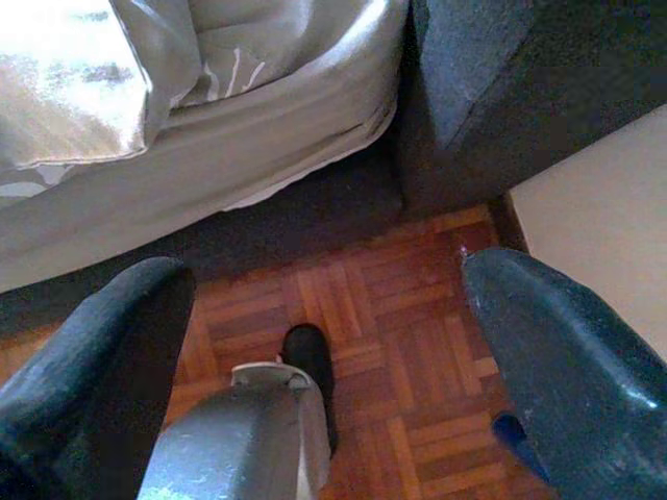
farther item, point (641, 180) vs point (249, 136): Point (641, 180)
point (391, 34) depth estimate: 25.8 cm
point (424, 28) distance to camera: 25.0 cm
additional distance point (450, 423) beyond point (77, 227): 35.7 cm
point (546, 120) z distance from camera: 28.2 cm
